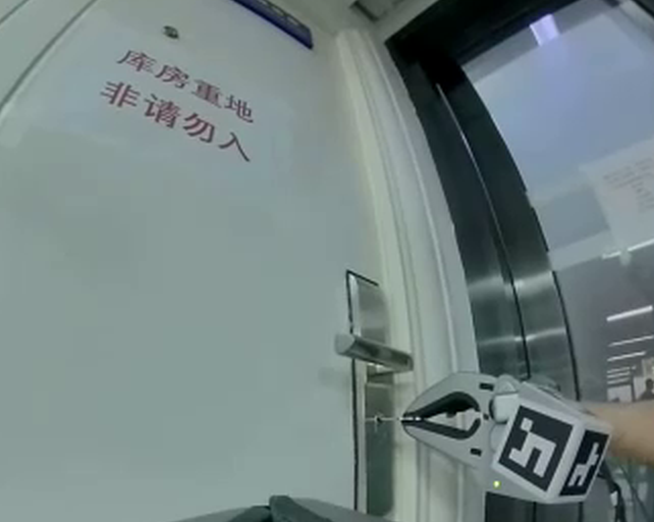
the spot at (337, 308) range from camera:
0.383 metres.
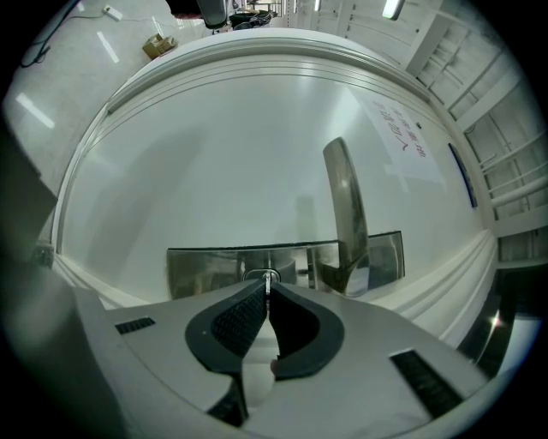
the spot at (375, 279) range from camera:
0.128 metres.
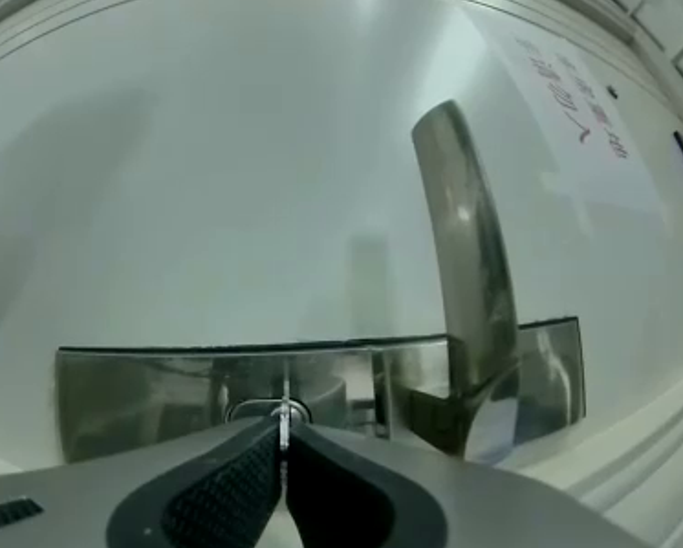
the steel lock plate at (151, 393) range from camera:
0.106 metres.
